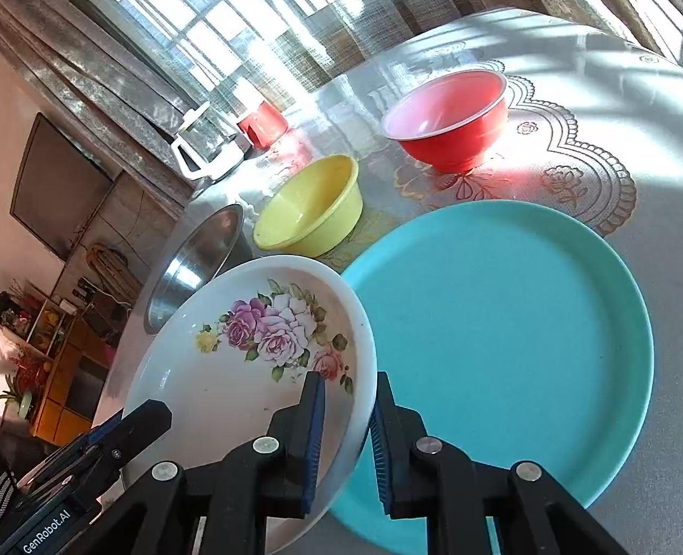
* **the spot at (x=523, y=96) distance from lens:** 10 inches
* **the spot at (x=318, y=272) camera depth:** 6 inches
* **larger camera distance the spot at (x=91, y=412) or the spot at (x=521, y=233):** the spot at (x=91, y=412)
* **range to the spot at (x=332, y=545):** 5 inches
